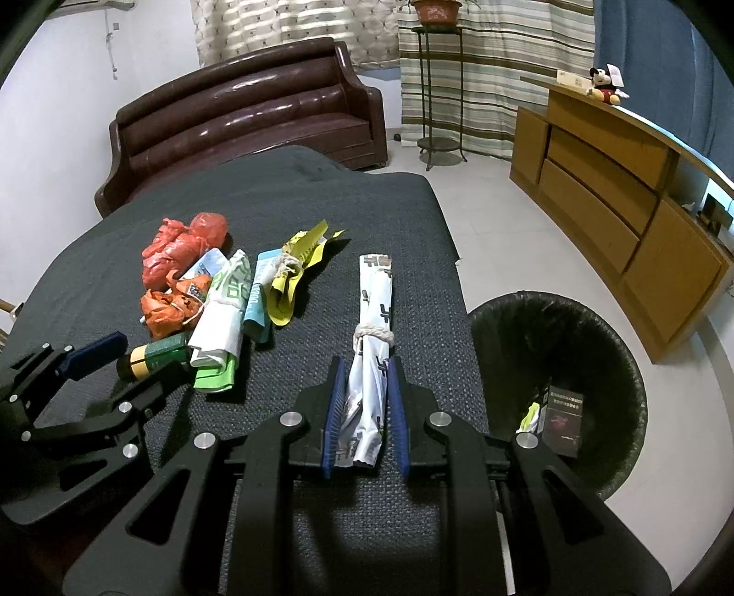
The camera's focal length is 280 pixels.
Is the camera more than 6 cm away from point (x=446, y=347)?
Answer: yes
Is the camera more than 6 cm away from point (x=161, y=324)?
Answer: yes
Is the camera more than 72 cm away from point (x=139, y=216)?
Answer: no
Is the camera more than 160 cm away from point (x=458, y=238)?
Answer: no
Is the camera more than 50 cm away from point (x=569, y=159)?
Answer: yes
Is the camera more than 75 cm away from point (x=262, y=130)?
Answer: yes
